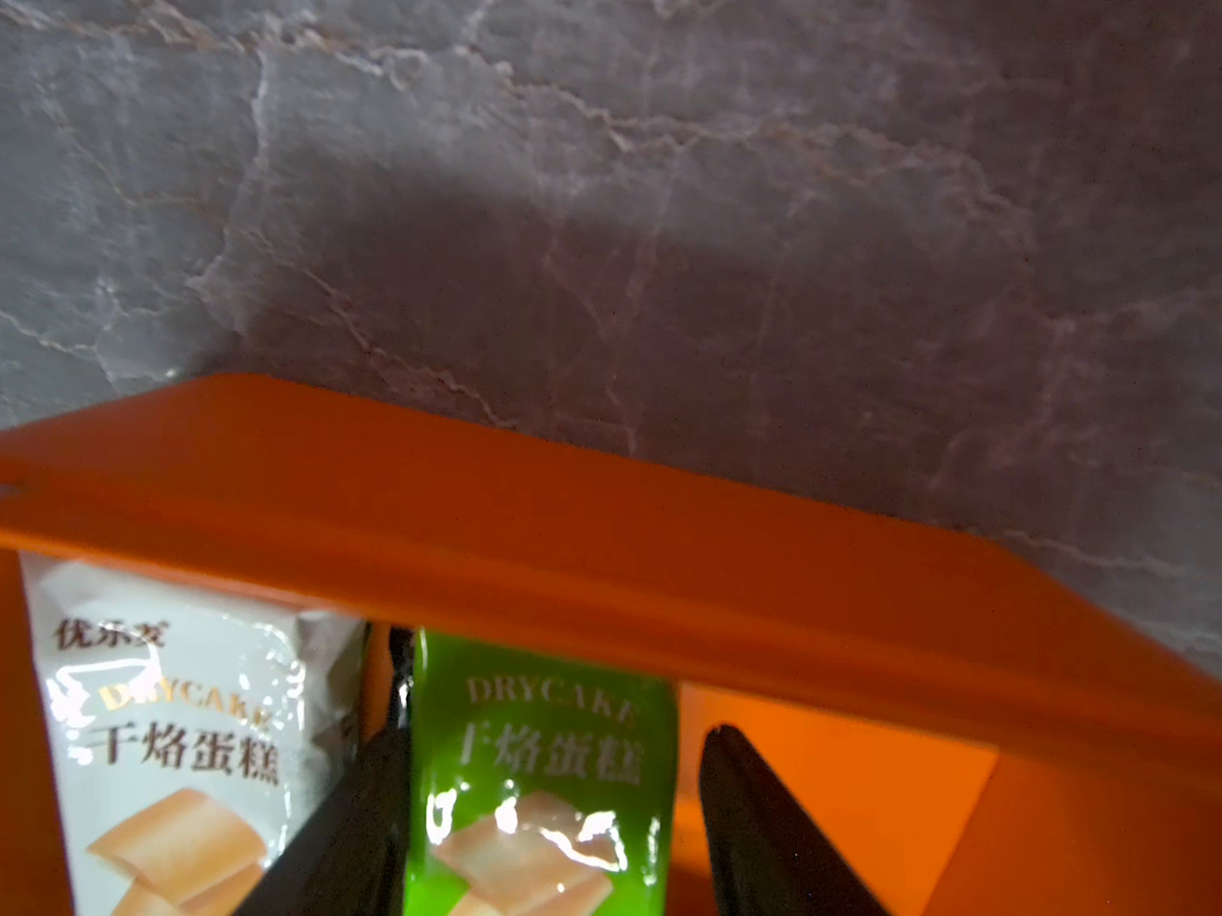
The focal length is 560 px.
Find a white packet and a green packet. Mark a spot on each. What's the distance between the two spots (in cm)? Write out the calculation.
White packet: at (197, 690), depth ≈ 8.7 cm
Green packet: at (539, 738), depth ≈ 8.6 cm
Gap in the image plane ≈ 5.4 cm
Depth gap = 8.7 - 8.6 = 0.1 cm
Straight-line distance = √(gap in the image plane² + depth gap²) = √(5.4² + 0.1²) = 5.4 cm
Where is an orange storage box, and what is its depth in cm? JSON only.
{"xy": [1059, 797], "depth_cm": 10.5}
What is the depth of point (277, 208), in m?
0.101
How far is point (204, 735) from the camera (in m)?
0.089
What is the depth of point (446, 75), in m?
0.095
